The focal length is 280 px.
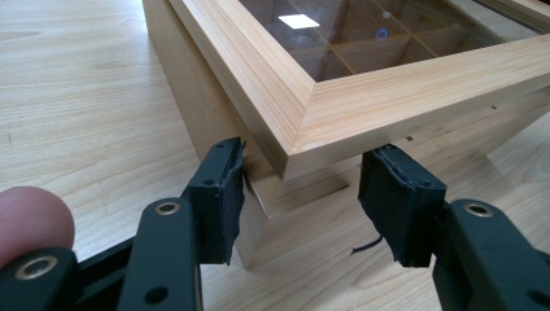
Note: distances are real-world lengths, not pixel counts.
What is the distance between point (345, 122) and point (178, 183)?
0.133 m

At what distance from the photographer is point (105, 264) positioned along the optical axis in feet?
0.204

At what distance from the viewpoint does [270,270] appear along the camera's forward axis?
15.8cm

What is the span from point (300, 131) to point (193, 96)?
0.108m

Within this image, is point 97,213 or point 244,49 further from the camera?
point 97,213

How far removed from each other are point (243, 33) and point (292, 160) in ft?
0.174

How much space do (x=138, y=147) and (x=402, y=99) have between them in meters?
0.166

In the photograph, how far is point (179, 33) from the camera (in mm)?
153

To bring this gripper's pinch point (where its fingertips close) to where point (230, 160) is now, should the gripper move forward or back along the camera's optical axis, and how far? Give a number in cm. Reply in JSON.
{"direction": "back", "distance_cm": 2.7}

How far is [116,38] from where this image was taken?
0.246m

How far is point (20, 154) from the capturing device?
0.556 feet

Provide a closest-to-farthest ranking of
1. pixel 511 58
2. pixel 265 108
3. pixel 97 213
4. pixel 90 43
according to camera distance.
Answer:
pixel 265 108 < pixel 511 58 < pixel 97 213 < pixel 90 43

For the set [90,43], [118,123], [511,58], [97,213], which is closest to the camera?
[511,58]

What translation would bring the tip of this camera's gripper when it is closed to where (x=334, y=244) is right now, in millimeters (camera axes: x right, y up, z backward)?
(26, -53, -62)

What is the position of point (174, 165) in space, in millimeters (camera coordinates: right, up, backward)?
(-66, -6, -185)

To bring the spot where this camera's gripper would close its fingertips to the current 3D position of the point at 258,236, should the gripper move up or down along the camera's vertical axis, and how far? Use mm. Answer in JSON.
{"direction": "down", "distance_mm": 27}

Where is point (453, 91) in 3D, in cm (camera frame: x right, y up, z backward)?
(5.9, 2.1, -9.2)

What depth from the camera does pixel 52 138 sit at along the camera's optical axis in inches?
7.10

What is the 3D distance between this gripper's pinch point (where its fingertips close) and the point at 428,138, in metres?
0.059

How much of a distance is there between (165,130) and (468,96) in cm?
17.8

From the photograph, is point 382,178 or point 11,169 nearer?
point 382,178

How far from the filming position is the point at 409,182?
0.231ft

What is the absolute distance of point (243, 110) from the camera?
83 mm

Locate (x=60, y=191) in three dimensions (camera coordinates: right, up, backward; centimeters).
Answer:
(-12.5, -2.1, -16.2)

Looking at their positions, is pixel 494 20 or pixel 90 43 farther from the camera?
pixel 90 43

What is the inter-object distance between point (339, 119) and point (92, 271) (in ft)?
0.224

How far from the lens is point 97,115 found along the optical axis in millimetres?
196
